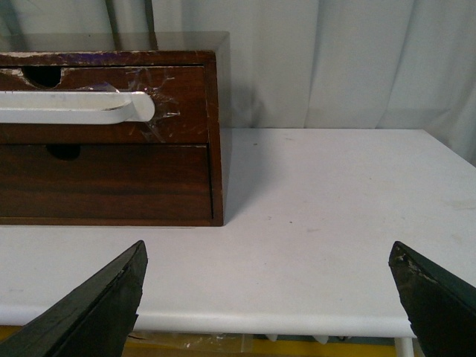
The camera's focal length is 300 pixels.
Determine the left-right offset of the handle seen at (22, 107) from the fingertips. (in centimeters) Return JSON. Positive means right.
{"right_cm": -22.5}
How far away along the pointing direction is the handle from the gripper fingertips, in centimeters? Return JSON.
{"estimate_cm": 21.6}
Tell the distance of the fingers tips to the drawer seen at (152, 184). (in centimeters) Return JSON.
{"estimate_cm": 27.4}
